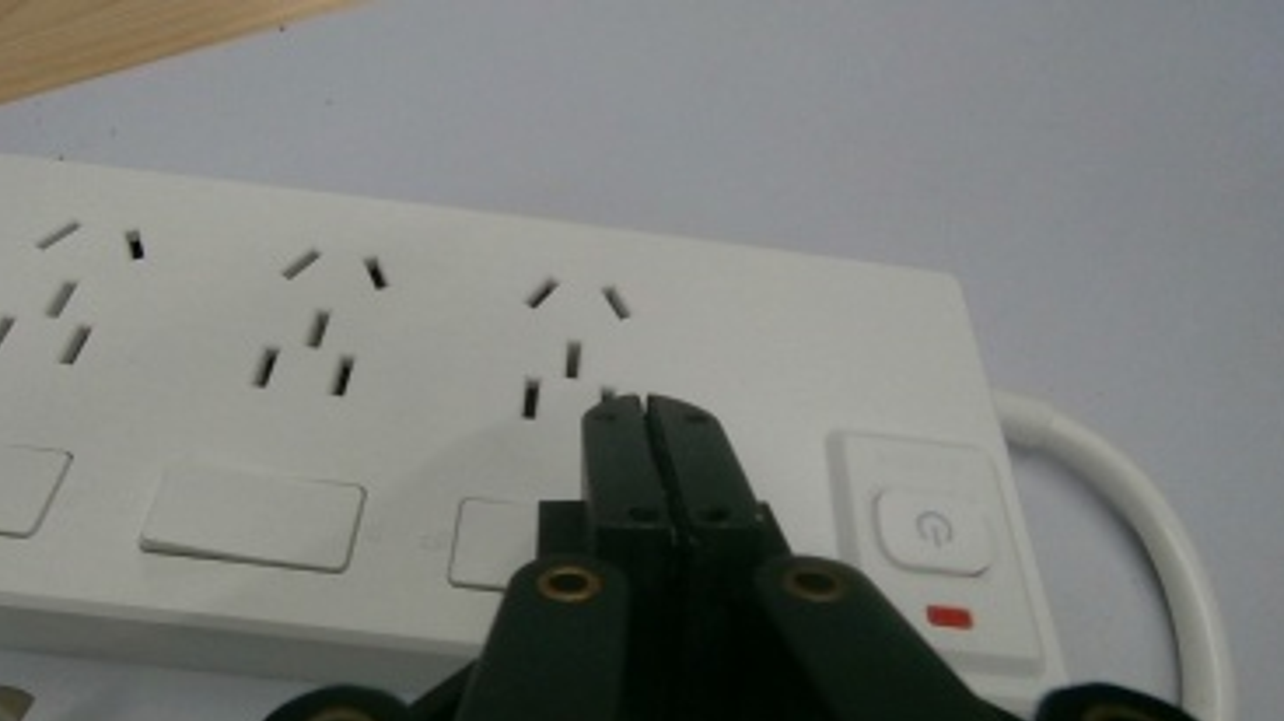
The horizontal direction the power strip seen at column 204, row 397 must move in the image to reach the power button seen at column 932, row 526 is right.
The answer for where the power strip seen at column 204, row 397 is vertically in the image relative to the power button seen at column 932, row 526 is up.
